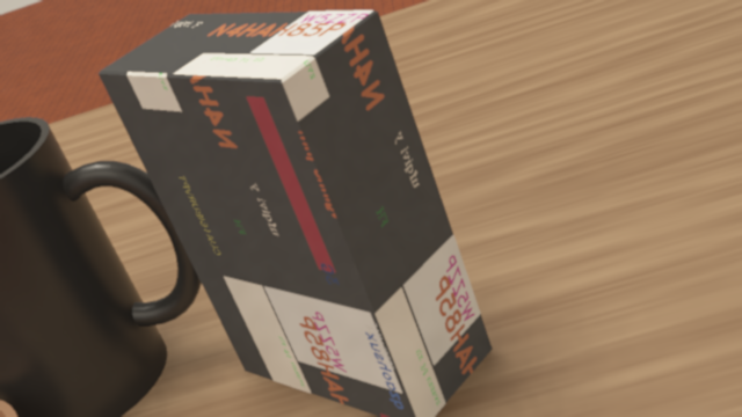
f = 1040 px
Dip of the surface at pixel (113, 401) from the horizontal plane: 90°
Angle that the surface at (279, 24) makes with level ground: 0°
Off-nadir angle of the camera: 62°
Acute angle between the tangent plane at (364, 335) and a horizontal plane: 90°
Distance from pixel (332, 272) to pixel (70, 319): 0.12 m
